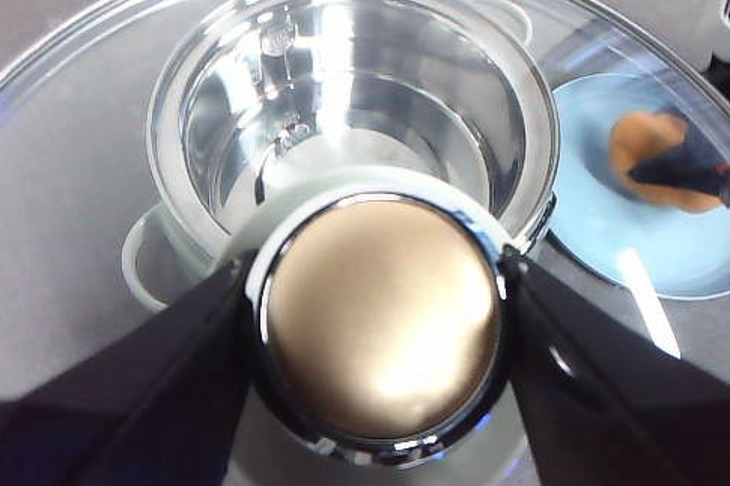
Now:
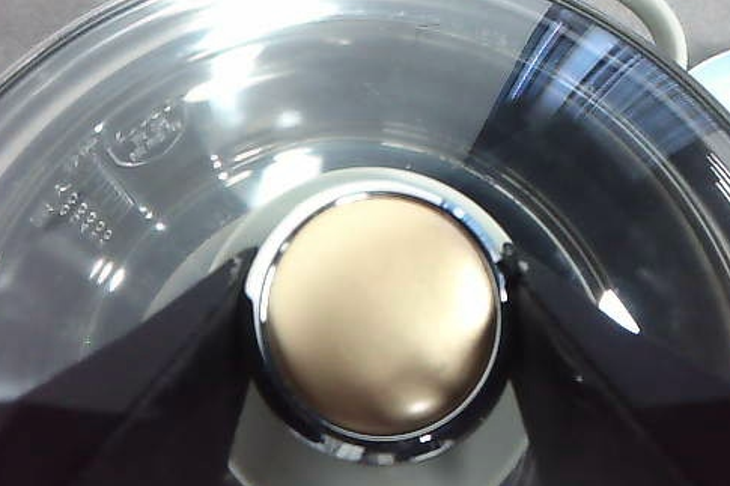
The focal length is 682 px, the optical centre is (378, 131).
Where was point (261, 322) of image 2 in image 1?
moved
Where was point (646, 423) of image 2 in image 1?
on the gripper
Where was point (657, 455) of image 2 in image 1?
on the gripper
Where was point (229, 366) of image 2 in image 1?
on the gripper
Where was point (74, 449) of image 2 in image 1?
on the gripper
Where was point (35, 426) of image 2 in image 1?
on the gripper
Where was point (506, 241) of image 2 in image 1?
on the gripper
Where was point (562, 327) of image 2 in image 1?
on the gripper
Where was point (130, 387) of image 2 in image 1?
on the gripper
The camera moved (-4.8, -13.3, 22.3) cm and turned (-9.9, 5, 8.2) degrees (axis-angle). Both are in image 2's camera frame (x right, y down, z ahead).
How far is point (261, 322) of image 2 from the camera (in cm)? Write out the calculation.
Match in image 1: it moved, so can't triangulate
Depth ≈ 10.7 cm
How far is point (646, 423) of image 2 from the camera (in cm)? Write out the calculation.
Match in image 1: it moves with the camera, so can't triangulate
Depth ≈ 7.8 cm
